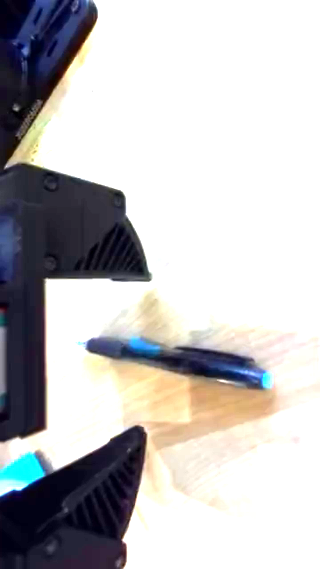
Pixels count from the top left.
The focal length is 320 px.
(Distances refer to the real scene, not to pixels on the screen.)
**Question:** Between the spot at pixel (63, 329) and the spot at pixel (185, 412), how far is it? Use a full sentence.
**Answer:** A straight line from the spot at pixel (185, 412) to the spot at pixel (63, 329) would be 11.7 centimeters long.

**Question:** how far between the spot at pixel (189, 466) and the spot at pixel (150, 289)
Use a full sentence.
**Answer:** The direct distance between the spot at pixel (189, 466) and the spot at pixel (150, 289) works out to 10.8 centimeters.

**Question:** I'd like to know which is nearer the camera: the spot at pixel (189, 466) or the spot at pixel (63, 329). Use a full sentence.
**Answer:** Checking the spot at pixel (189, 466) against the spot at pixel (63, 329), the one with less depth is the spot at pixel (189, 466).

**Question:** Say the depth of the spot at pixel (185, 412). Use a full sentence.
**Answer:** In camera coordinates, the spot at pixel (185, 412) has a depth of 19.4 centimeters.

